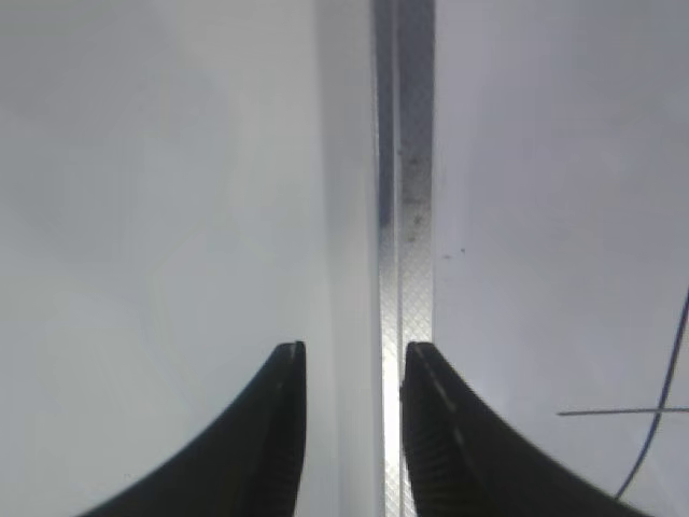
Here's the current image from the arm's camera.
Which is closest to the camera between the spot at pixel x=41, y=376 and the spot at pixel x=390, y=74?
the spot at pixel x=390, y=74
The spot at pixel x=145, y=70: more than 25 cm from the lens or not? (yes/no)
no
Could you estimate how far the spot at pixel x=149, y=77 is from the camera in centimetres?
15.8 cm
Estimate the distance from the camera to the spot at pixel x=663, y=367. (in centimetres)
17.7 cm
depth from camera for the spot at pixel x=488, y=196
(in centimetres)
16.3 cm
